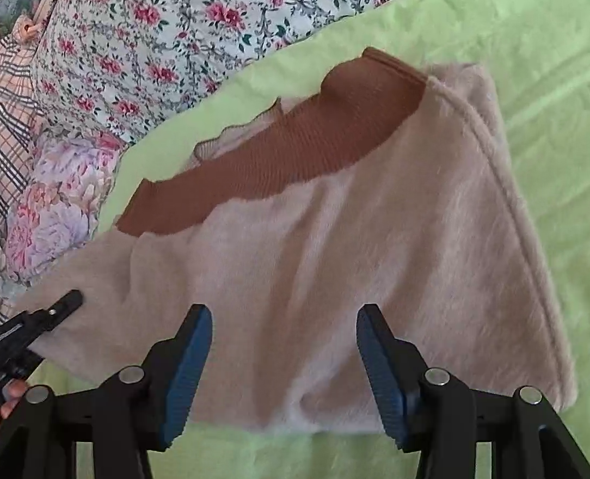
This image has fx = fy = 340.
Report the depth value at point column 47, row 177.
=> 56.4 cm
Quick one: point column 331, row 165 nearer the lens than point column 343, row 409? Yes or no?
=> no
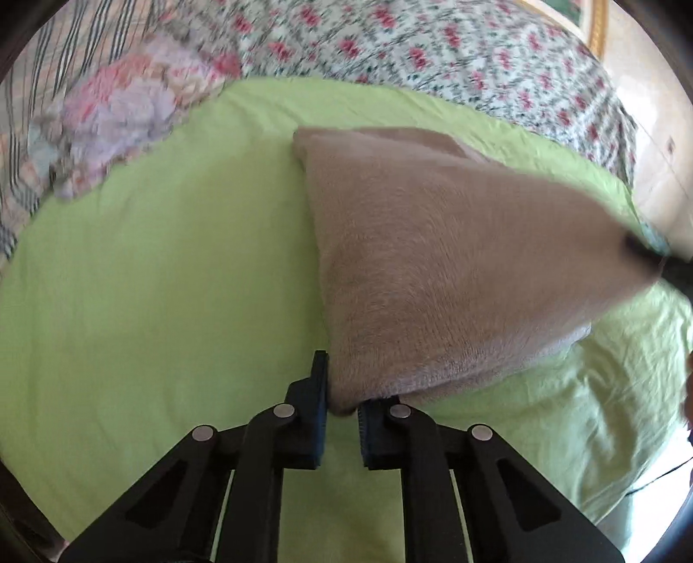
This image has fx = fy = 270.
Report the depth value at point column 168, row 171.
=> 28.5 cm
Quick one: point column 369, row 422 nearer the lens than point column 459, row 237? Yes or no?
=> yes
